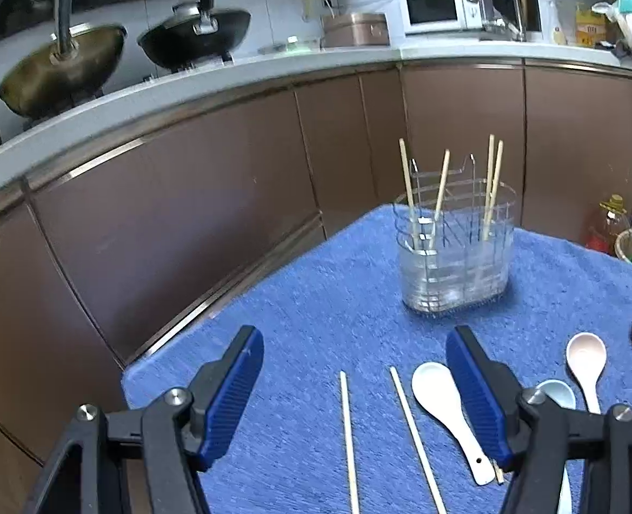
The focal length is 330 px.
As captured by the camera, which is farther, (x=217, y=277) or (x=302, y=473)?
(x=217, y=277)

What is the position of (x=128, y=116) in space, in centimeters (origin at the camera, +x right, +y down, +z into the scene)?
(-27.9, -19.7, 39.4)

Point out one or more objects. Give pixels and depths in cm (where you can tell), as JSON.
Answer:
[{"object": "blue towel", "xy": [306, 311], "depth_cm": 44.5}, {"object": "white spoon", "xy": [446, 414], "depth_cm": 26.2}, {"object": "clear utensil holder", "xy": [454, 251]}, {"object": "pink spoon", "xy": [586, 365], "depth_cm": 24.4}]

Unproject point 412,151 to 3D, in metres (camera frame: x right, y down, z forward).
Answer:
(0.372, -0.410, 1.205)

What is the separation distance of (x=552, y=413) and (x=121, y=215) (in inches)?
20.42

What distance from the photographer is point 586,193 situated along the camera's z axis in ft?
2.777

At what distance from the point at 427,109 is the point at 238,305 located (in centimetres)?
99.3

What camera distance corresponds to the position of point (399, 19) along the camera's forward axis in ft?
4.455

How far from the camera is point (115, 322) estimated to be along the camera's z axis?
44.6 cm

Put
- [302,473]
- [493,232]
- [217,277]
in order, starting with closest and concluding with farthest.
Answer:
[302,473] → [493,232] → [217,277]

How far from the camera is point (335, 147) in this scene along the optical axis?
82.7 centimetres

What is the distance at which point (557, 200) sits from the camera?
0.933 m

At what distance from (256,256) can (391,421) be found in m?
0.467

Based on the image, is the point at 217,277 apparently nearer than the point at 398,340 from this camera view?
No

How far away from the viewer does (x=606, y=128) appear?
69.1 cm

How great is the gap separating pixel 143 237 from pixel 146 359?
0.607ft

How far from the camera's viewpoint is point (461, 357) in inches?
3.77

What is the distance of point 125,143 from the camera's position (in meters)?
0.408
